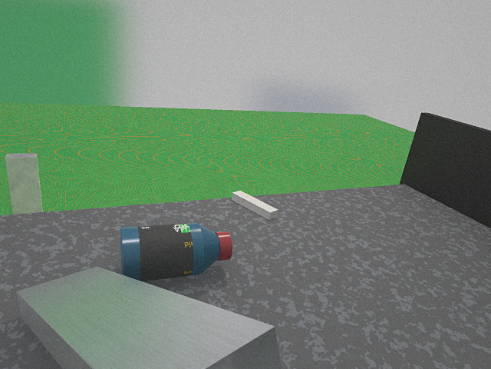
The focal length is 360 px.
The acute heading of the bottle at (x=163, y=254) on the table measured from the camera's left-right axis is 20°.
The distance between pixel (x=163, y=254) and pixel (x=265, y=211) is 8.2 in.
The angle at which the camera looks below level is 22°.
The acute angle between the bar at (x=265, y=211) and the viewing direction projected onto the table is 49°.
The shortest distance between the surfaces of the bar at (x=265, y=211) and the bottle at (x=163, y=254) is 4.9 in.
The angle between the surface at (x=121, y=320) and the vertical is 65°.
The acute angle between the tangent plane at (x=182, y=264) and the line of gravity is 1°.
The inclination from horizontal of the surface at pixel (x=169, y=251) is 57°.
